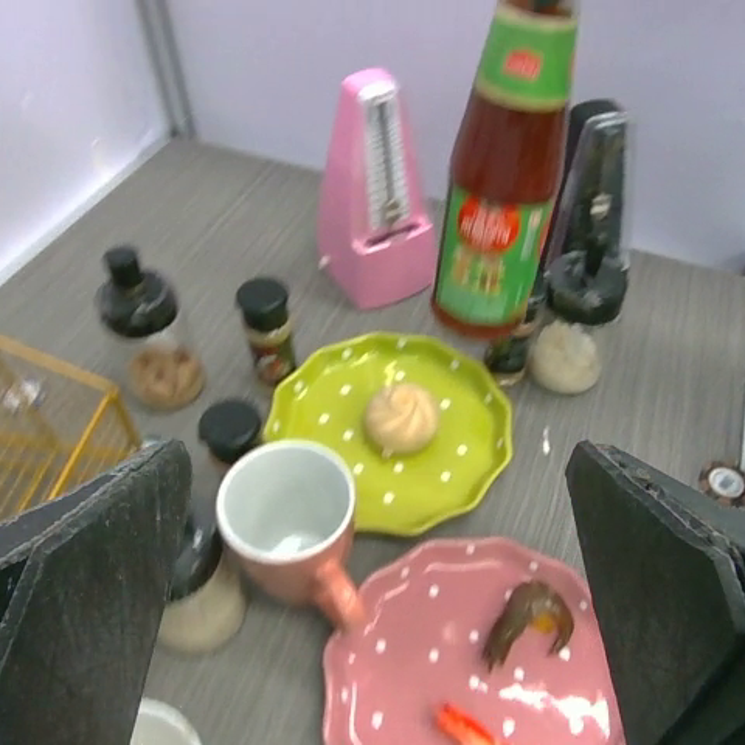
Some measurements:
1. Which lies at a smaller distance from the gripper's fingertips, the green plate at [424, 488] or the bottle at [506, 162]?
the bottle
2. Should the gripper move right or left so that it ends up farther from the pink mug at [286, 497]?
right
3. Tell me whether the pink mug at [286, 497] needs to go down or up in the image to reach the bottle at [506, 162].
up
4. Moving forward 8.6 inches, would the gripper's fingertips go farther than the pink mug at [286, 497]?
yes
